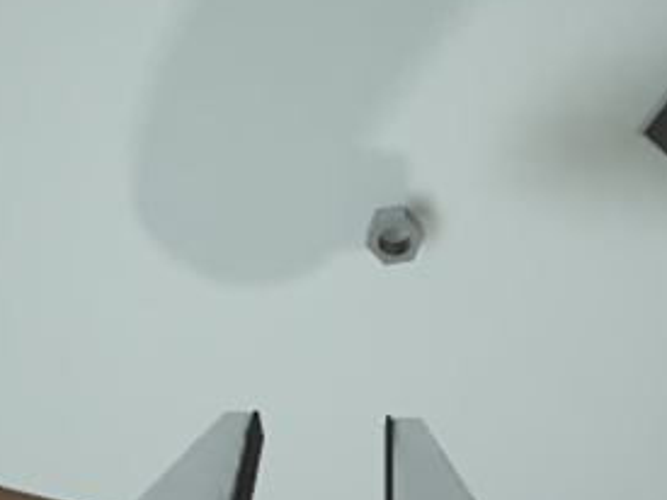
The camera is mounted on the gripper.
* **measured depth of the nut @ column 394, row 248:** 221mm.
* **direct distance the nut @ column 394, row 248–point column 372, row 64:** 71mm.
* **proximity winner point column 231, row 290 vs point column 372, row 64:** Point column 372, row 64.
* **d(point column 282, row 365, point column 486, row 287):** 99mm.
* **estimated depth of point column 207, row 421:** 288mm.
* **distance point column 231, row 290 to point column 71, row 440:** 164mm.
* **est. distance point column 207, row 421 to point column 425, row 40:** 213mm.
